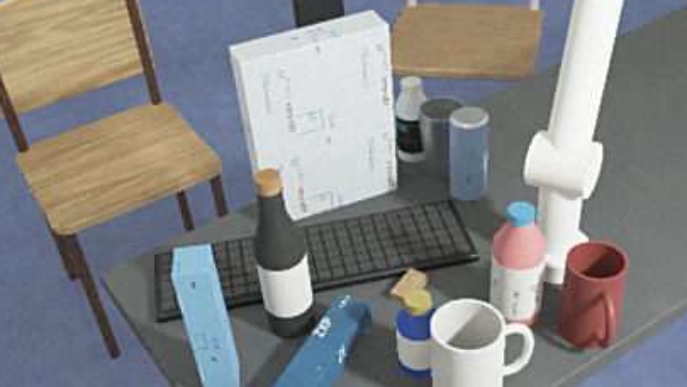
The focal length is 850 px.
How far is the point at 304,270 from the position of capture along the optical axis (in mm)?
1009

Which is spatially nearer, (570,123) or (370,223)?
(570,123)

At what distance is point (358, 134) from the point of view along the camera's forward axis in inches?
47.48

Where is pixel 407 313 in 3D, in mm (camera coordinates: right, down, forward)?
(72, 134, 946)

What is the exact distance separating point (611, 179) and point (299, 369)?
58.2cm

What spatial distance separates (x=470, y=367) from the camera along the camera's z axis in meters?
0.878

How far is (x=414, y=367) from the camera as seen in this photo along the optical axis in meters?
0.977

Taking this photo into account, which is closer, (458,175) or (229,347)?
(229,347)

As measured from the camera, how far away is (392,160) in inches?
49.36

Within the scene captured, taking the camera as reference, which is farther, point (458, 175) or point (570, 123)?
point (458, 175)

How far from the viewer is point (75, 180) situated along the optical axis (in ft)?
6.926

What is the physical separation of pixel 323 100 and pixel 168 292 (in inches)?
12.99

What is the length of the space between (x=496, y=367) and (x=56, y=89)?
65.63 inches

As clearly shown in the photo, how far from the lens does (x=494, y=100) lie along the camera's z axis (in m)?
1.464

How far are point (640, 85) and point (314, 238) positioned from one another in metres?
0.659

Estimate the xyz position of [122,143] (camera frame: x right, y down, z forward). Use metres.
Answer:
(-0.579, -0.131, 2.231)

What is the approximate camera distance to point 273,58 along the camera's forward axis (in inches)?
42.98
